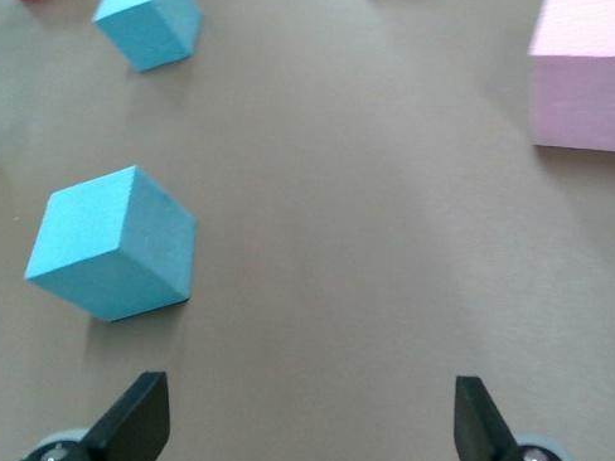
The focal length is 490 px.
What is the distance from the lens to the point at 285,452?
23.2 cm

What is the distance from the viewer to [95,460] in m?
0.12

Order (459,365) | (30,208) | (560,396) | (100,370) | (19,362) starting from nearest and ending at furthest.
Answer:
(560,396), (459,365), (100,370), (19,362), (30,208)

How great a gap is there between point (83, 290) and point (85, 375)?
0.189ft

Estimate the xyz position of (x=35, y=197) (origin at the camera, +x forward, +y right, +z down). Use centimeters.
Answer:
(42.4, -22.6, -2.8)

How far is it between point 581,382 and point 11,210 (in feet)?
1.43

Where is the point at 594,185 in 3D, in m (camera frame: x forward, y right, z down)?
(0.234, 0.145, -0.023)

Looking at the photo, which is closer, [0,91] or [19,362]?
[19,362]

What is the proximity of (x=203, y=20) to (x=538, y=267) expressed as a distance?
39.4 centimetres

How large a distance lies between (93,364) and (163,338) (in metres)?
0.05

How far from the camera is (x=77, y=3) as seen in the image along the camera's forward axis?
2.015ft

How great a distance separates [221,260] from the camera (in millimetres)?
307

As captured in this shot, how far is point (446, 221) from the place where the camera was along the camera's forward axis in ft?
0.85

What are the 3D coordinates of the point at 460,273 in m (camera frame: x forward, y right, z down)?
(0.240, 0.077, 0.022)

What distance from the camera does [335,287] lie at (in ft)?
0.87

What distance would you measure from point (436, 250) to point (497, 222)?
34mm

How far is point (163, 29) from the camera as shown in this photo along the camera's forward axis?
16.65 inches

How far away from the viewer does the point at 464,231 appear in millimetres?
251

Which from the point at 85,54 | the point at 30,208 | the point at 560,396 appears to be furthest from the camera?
the point at 85,54

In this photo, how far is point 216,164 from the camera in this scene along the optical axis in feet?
1.17

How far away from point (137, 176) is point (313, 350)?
138mm

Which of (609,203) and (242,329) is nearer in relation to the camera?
(609,203)

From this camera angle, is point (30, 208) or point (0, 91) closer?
point (30, 208)
